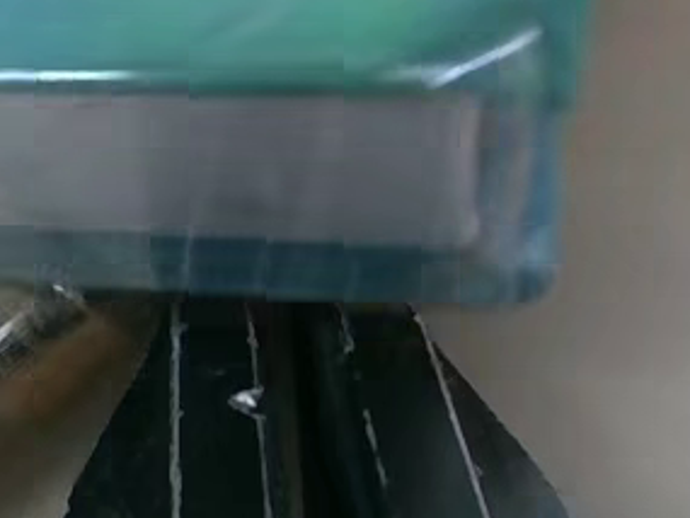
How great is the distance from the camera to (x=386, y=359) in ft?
0.235

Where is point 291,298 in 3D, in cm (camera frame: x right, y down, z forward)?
(-0.4, 0.3, 7.4)

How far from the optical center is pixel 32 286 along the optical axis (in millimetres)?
83

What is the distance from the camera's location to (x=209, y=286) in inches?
2.93

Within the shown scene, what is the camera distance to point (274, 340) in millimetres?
75

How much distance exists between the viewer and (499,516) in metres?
0.066

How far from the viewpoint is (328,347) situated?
0.072 meters

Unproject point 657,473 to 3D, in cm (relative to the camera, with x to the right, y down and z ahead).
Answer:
(2.7, 1.9, 9.1)

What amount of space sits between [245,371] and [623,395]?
0.133 feet

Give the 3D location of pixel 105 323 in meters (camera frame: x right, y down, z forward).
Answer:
(-0.022, 0.006, 0.086)

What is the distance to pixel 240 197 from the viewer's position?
2.75 inches

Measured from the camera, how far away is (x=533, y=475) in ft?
0.226

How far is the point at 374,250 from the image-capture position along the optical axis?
0.236ft

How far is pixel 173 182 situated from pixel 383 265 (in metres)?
0.017
